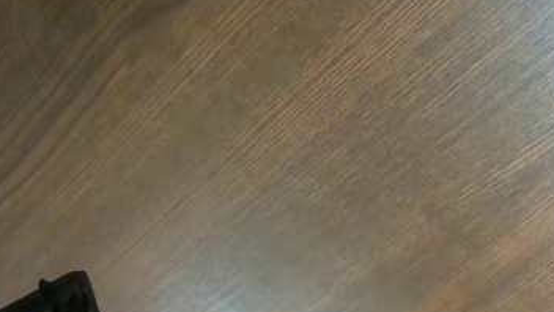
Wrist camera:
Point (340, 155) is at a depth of 28.3 cm.
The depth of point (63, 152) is 31.1 cm.
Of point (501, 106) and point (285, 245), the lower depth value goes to point (501, 106).
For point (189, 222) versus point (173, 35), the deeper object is point (189, 222).
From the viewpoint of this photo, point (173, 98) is 28.5 cm away.
